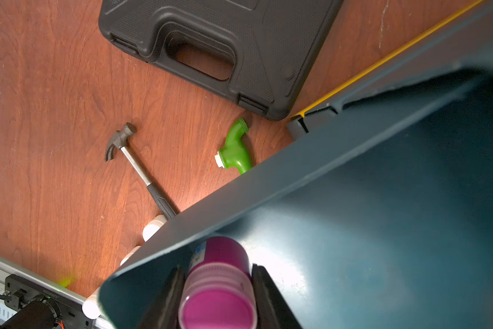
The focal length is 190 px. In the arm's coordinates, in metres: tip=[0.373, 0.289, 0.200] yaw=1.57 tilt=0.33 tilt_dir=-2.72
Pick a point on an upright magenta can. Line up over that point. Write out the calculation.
Upright magenta can: pixel (218, 316)
Where the gripper would land: (222, 280)
Error right in the image ≈ 0.002 m
Error up in the image ≈ 0.006 m, after correcting for the viewing angle (in raw pixels, the point is below the landing spot)
Image right, in the arm's axes = (cos(yaw), sin(yaw)) = (cos(1.57), sin(1.57)) = (0.001, 1.000)
Image up, in the arm's axes = (-sin(yaw), cos(yaw)) = (-1.000, 0.001)
Move = error right · image right + error up · image up = 0.002 · (0.001, 1.000) + 0.006 · (-1.000, 0.001) = (-0.006, 0.002) m
New position = tip + move = (0.373, 0.289) + (-0.006, 0.002) = (0.367, 0.291) m
Length of the move = √((-0.006)² + 0.002²) = 0.006 m
Lined up before moving (within 0.02 m)? 0.006 < 0.02, so yes
